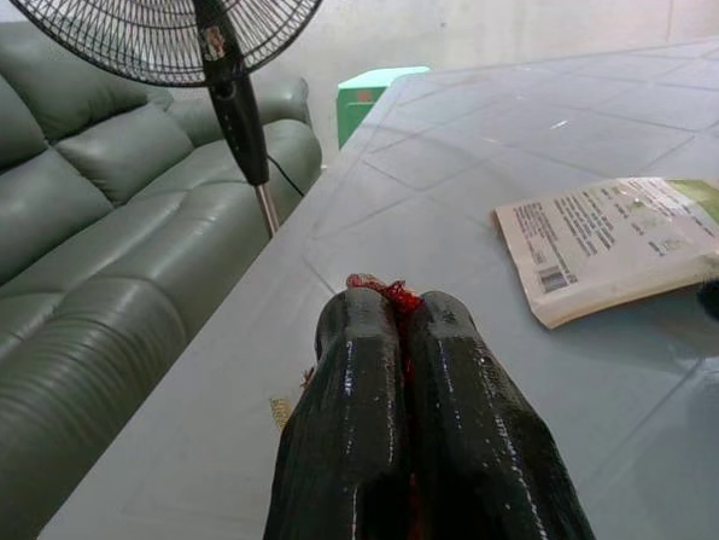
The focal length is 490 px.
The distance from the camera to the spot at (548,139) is forty-four centimetres.
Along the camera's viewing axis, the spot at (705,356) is twenty centimetres out.
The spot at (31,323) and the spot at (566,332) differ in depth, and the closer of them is the spot at (566,332).
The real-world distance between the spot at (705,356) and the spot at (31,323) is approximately one hundred seven centimetres.
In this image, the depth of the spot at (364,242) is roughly thirty-three centimetres.
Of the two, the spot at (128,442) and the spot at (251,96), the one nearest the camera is the spot at (128,442).
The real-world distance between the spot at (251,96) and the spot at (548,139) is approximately forty-seven centimetres.
